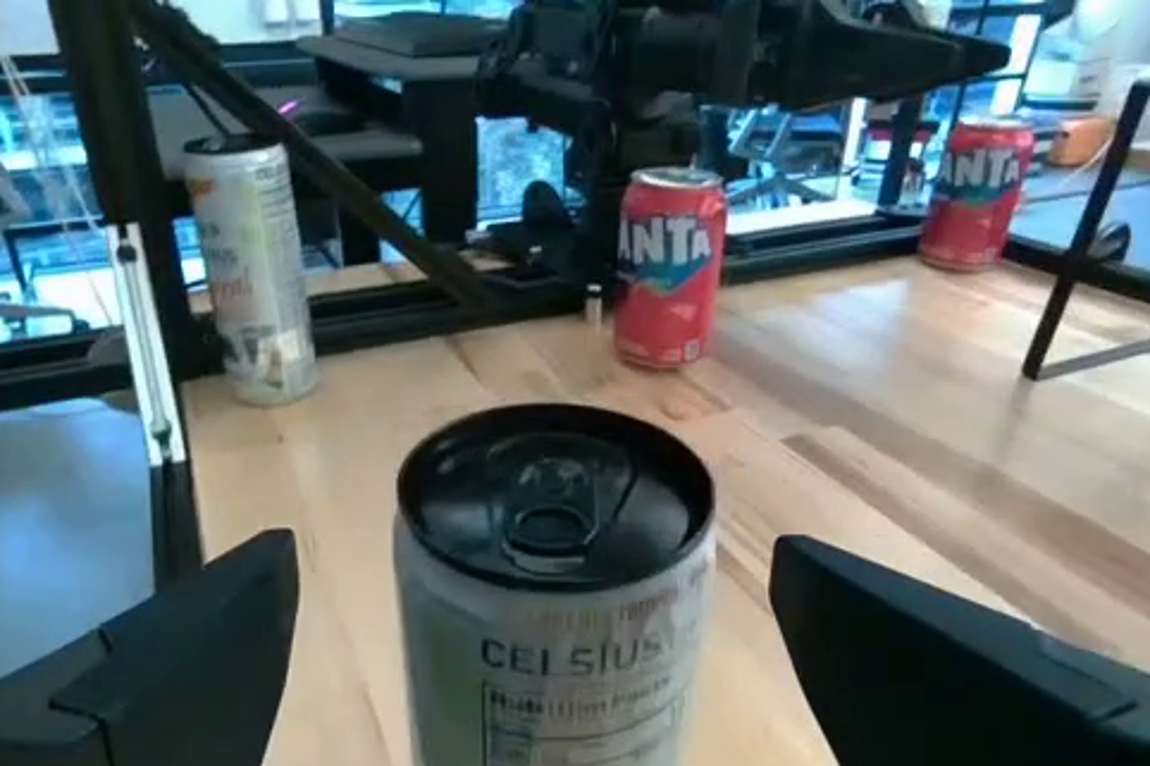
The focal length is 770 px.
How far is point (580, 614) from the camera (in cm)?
11.3
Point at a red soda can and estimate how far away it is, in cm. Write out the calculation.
Position in the image: (671, 237)
Opposite edges: (618, 265), (720, 268)
Apparent size = √((720 − 618)² + (268 − 265)²) = 102 px
Real size ≈ 6.5 cm
Depth = focal length × real size ÷ apparent size = 770 × 6.5 ÷ 102 = 49.1 cm
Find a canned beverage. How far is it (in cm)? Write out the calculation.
Position in the image: (554, 545)
Opposite edges: (404, 632), (702, 632)
Apparent size = 702 − 404 = 298 px
Real size ≈ 4.9 cm
Depth = focal length × real size ÷ apparent size = 770 × 4.9 ÷ 298 = 12.7 cm
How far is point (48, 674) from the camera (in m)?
0.065
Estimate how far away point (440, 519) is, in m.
0.123
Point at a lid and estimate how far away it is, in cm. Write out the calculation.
Position in the image: (554, 492)
Opposite edges: (399, 498), (712, 498)
Apparent size = 712 − 399 = 313 px
Real size ≈ 5.1 cm
Depth = focal length × real size ÷ apparent size = 770 × 5.1 ÷ 313 = 12.5 cm
